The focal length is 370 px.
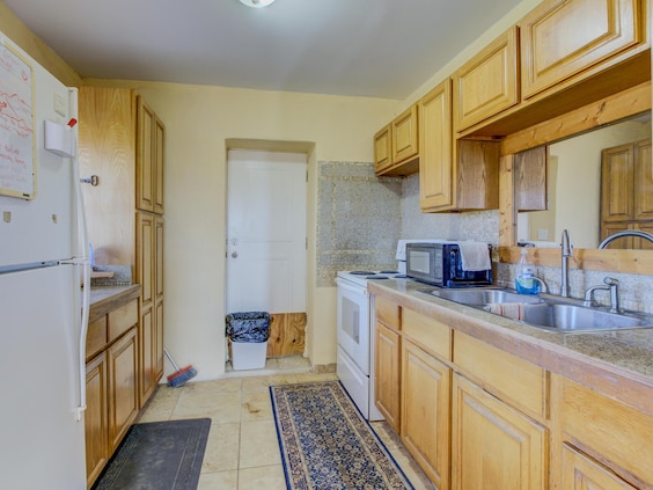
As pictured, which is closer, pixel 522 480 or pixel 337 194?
pixel 522 480

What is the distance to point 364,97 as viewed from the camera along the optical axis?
10.7ft

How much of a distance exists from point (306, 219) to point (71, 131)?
2489mm

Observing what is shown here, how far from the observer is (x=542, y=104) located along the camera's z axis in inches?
60.1

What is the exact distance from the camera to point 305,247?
363 cm

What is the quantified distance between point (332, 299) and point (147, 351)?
1.48m

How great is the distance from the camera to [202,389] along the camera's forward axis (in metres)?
2.88

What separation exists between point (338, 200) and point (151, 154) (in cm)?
150

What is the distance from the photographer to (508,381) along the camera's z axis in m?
1.16

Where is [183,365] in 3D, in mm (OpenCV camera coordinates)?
(-1176, 991, 3042)

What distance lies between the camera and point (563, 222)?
175 centimetres

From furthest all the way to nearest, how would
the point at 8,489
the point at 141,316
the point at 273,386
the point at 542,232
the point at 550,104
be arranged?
the point at 273,386
the point at 141,316
the point at 542,232
the point at 550,104
the point at 8,489

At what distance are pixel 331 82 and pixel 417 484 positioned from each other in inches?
109

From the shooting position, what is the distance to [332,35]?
7.42 ft

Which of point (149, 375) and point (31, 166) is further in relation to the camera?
point (149, 375)

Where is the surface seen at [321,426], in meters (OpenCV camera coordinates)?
(-0.03, 1.13, 2.29)

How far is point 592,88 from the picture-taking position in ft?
4.46

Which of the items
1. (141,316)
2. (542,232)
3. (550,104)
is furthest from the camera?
(141,316)

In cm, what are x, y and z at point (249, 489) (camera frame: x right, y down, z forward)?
(-36, 115, 173)

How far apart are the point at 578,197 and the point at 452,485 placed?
54.5 inches

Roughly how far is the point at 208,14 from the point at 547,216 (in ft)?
6.93

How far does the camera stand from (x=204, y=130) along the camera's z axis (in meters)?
3.05

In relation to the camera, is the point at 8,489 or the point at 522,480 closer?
the point at 8,489
